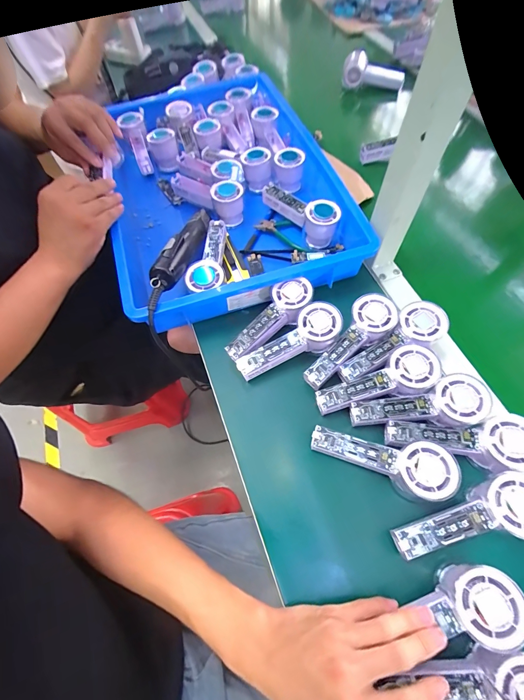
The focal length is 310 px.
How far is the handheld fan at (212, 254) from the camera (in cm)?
47.1
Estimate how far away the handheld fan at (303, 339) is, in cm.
41.7
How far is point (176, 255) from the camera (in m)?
0.45
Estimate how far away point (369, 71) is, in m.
0.75
